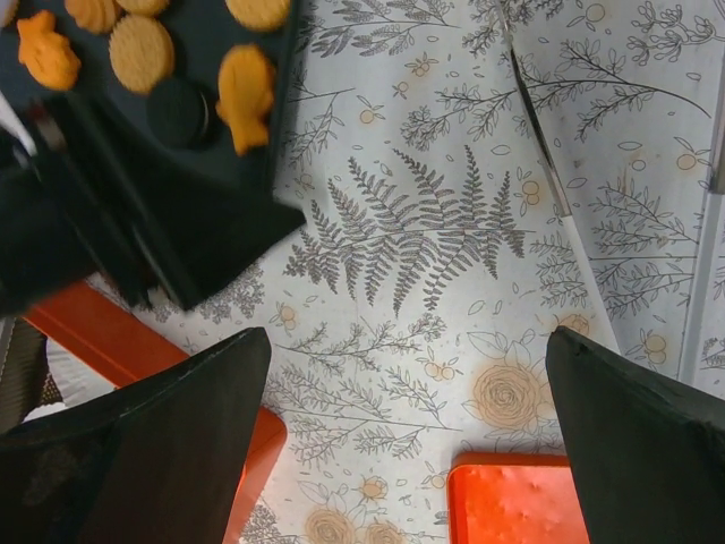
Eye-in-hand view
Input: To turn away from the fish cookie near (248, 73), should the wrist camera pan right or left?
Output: right
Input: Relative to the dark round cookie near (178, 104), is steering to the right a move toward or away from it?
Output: away from
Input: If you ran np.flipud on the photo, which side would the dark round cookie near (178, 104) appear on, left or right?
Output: left
